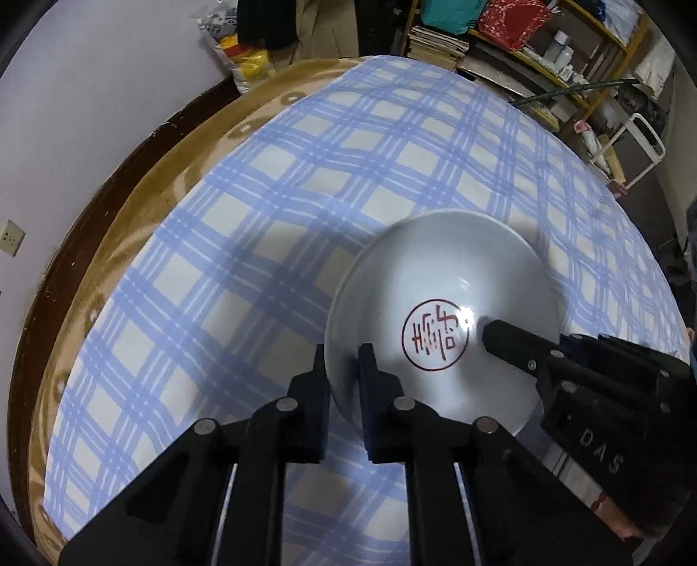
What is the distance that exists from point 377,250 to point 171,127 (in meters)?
1.011

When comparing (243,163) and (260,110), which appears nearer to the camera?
(243,163)

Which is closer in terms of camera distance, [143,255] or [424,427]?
[424,427]

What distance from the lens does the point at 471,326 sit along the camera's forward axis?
0.469 ft

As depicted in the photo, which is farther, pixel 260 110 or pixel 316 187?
pixel 260 110

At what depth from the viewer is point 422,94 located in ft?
0.795

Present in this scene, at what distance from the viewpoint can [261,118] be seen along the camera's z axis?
22.1 centimetres

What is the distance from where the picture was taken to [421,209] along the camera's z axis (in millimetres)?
175

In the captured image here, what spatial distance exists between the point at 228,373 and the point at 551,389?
0.500 feet

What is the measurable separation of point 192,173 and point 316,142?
0.110 meters

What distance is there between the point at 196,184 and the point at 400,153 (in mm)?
166

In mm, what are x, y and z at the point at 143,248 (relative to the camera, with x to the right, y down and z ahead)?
(-148, -26, 156)

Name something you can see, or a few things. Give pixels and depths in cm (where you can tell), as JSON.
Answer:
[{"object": "table stand cluttered shelves", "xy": [523, 48]}, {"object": "blue checked tablecloth", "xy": [262, 244], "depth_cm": 16.4}]

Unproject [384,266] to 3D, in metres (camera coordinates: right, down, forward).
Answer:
(0.018, -0.008, 0.123)

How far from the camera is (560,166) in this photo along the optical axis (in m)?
0.240

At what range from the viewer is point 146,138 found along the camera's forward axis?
63.0cm

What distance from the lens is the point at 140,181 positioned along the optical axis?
0.275 m

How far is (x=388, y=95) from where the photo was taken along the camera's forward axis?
0.233m
